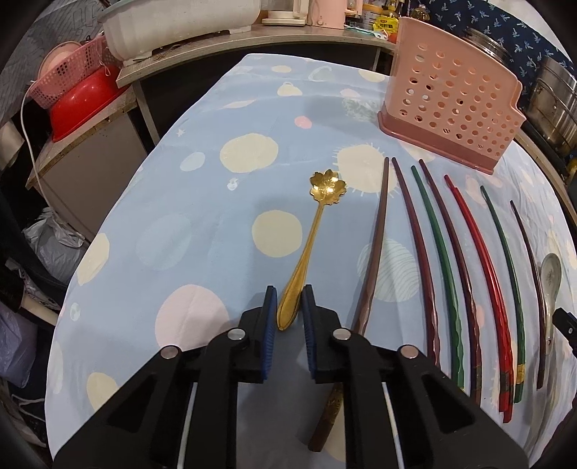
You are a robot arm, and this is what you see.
how far point column 146, row 68 from point column 229, row 242
In cm, please. Roughly is fine. Roughly 39 cm.
Measure how far point column 164, row 313 and point column 119, row 255 are from each other. In cm, please. Roughly is fine. Roughly 6 cm.
Compare the depth of point column 146, row 68 and point column 471, row 311. Which is farther? Point column 146, row 68.
